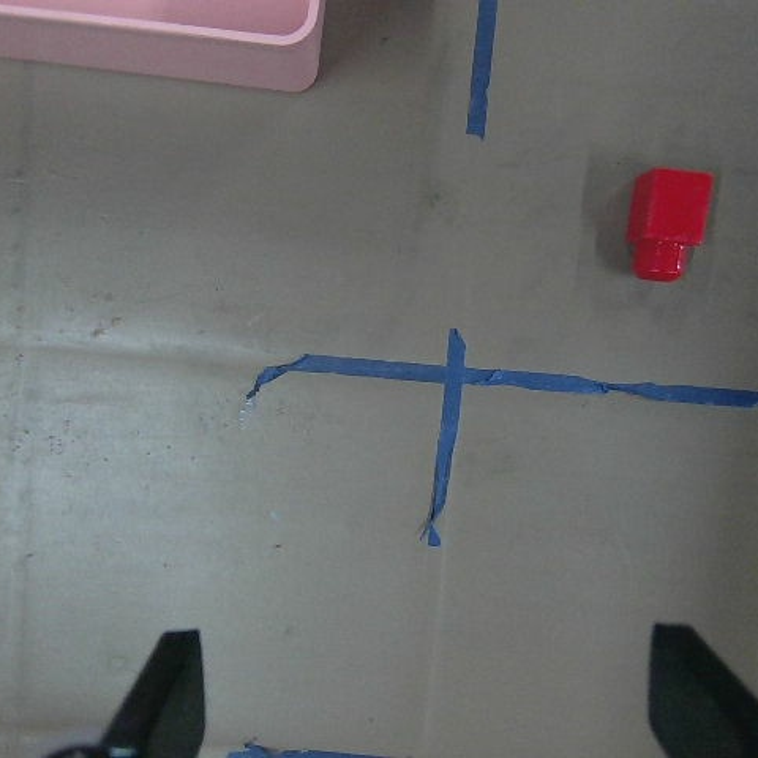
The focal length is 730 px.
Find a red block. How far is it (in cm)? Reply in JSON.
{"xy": [671, 198], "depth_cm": 38.2}
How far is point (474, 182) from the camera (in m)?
0.414
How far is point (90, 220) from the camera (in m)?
0.418
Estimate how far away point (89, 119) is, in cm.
41.3
